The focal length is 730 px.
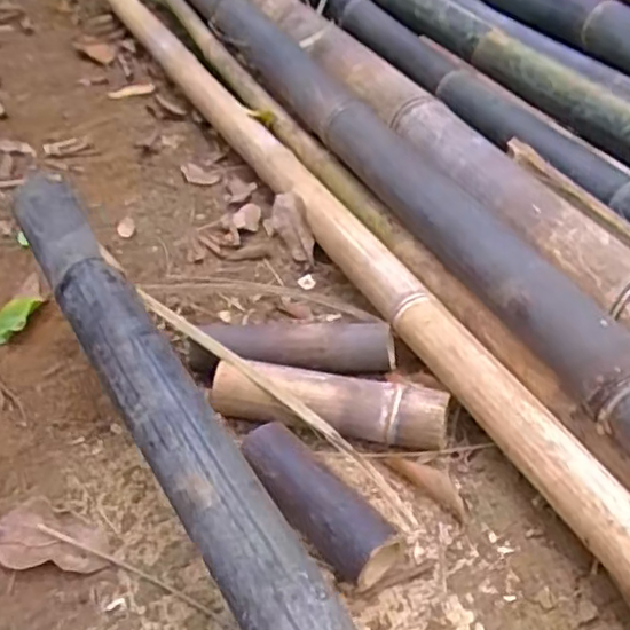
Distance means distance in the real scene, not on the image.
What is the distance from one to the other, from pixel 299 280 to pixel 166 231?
0.797 ft

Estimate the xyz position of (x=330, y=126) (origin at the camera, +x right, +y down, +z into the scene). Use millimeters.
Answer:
(22, -262, 1021)

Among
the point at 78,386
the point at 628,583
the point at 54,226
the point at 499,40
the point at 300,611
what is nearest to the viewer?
the point at 300,611

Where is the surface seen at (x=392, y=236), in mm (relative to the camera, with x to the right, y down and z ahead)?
(101, -102, 951)

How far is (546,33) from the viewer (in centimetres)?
129.9

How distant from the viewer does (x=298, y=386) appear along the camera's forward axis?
0.77 m

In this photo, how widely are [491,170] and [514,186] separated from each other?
55 millimetres

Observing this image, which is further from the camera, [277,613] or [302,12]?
[302,12]

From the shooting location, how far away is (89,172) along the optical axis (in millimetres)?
1283

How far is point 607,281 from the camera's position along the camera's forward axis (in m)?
0.79

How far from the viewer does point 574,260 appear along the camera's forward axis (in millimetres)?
824

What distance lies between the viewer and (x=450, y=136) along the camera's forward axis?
103.6cm

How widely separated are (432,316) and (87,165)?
76.2 cm

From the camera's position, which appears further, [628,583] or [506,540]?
[506,540]

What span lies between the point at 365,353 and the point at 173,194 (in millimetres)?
529

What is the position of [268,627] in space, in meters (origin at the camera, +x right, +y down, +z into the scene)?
(-0.030, 0.201, 0.474)

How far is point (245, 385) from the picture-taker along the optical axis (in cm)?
78.5

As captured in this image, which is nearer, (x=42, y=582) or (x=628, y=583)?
(x=628, y=583)

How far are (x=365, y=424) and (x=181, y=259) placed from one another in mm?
416

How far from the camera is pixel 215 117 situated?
126.5cm

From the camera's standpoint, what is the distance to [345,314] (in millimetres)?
897

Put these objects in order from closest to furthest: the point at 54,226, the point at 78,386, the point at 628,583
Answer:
1. the point at 628,583
2. the point at 54,226
3. the point at 78,386

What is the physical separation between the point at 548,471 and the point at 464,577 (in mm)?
125
